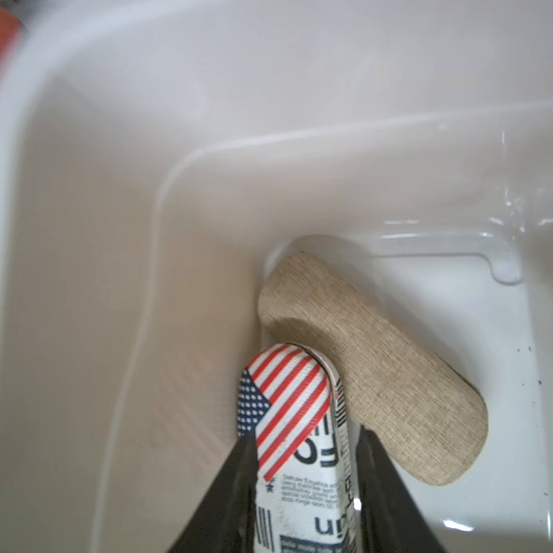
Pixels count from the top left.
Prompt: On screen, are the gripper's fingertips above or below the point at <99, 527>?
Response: above

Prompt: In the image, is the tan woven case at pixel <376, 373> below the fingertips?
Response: no

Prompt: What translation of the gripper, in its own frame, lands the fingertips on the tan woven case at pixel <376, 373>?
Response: 4.4 centimeters to the right, 4.2 centimeters down, 7.8 centimeters forward

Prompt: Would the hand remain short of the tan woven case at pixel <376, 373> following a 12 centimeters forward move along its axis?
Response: no

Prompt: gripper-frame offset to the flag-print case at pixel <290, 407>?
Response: 0.6 centimeters to the left, 5.1 centimeters down, 6.2 centimeters forward

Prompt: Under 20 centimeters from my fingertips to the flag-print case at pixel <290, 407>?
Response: yes

